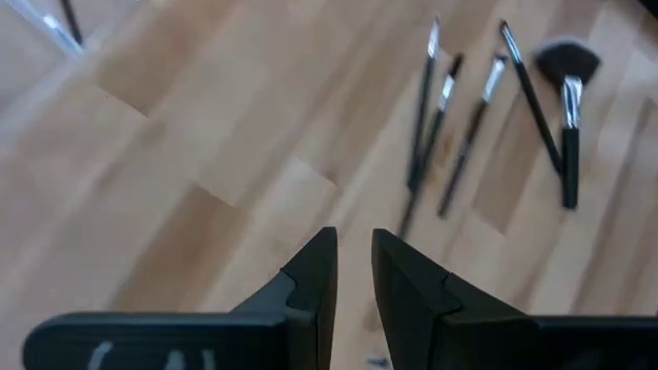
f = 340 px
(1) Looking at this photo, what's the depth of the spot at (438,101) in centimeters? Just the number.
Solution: 26.7
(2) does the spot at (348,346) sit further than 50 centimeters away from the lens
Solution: No.
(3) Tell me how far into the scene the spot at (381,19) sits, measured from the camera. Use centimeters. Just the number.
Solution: 26.1
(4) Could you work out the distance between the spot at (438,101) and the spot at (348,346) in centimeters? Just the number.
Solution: 19.3
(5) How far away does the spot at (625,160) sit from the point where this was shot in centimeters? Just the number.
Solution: 32.0
